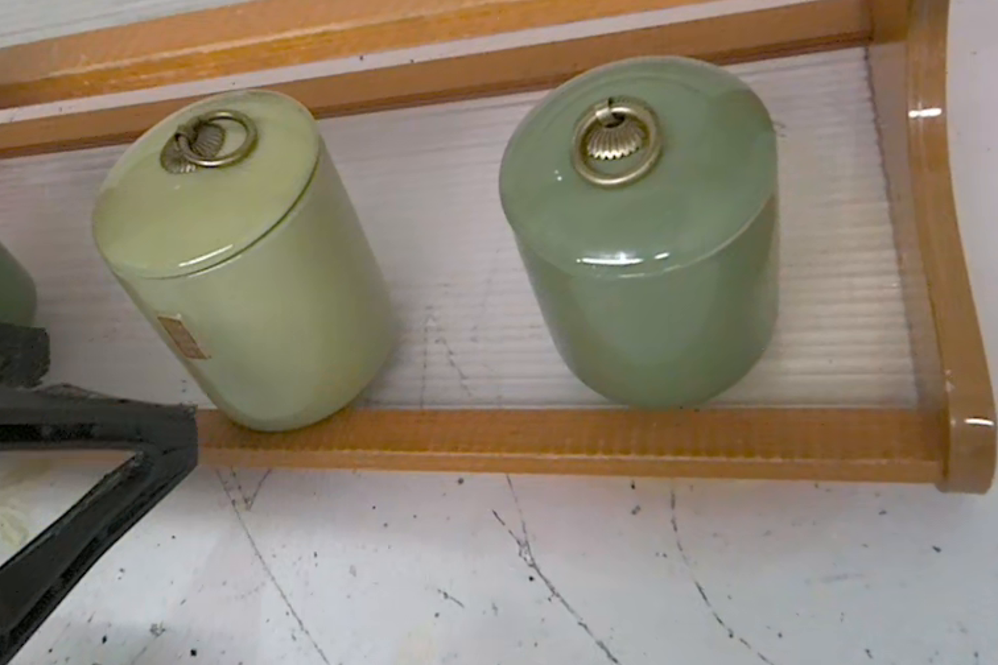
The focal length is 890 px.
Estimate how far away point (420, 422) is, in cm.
30.8
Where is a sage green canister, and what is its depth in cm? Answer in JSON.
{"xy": [644, 166], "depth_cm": 22.9}
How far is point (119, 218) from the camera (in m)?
0.281
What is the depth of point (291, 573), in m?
0.317
